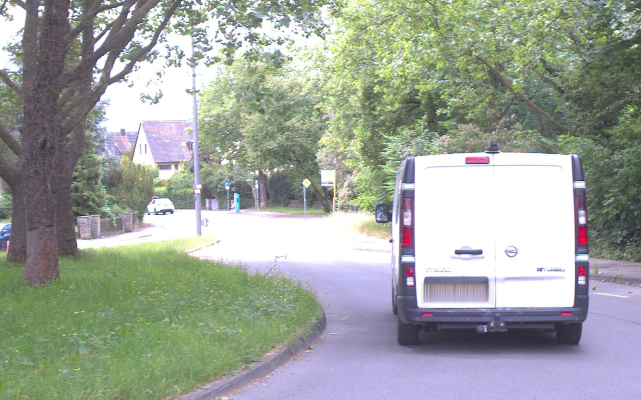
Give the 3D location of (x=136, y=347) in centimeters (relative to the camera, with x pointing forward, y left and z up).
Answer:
(1112, 155, -124)

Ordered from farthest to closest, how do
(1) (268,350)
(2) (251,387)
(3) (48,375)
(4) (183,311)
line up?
(4) (183,311) > (1) (268,350) > (2) (251,387) > (3) (48,375)

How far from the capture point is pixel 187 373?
32.5 ft

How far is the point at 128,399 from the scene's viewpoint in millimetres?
9039

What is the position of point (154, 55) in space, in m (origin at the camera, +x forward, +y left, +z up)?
(30.39, 3.82, 3.30)

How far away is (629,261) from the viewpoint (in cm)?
2849

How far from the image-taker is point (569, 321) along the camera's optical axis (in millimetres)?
12129

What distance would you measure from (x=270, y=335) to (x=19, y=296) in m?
6.04

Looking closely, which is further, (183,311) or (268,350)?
(183,311)

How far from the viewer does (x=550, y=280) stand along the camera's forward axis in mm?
12276

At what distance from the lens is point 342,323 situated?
1572cm

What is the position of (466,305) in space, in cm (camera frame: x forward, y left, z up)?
(1230, -135, -98)

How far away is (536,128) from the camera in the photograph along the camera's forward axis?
40.1m

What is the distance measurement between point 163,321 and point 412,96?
3623 cm

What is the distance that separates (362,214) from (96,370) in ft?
191

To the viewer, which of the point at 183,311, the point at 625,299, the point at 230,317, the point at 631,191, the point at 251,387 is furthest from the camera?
the point at 631,191

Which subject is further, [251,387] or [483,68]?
[483,68]

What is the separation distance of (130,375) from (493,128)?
33.3m

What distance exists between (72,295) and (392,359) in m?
5.78

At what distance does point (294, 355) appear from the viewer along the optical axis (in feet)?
39.8

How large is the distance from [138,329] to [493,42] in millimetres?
24173

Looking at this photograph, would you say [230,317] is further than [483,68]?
No

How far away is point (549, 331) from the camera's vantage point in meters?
12.2
